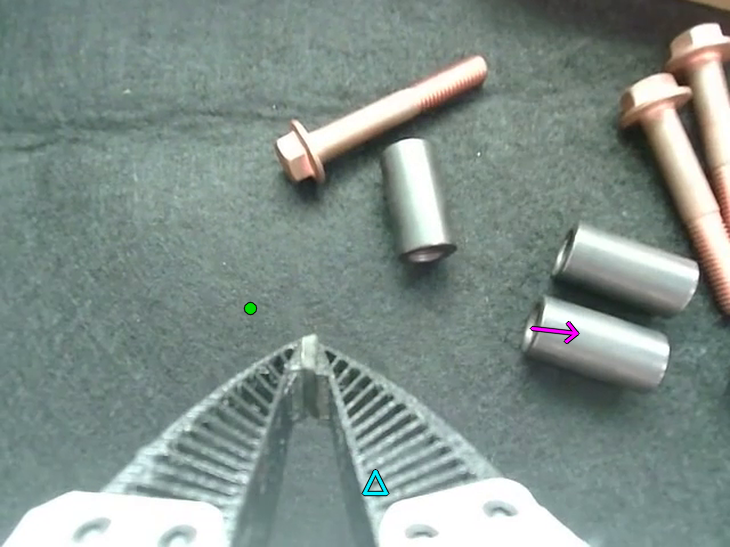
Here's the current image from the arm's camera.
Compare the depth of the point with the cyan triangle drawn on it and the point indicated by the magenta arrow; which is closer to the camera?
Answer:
the point with the cyan triangle drawn on it
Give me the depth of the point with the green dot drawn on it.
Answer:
16.3 centimeters
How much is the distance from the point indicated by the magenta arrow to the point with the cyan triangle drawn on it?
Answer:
8.4 centimeters
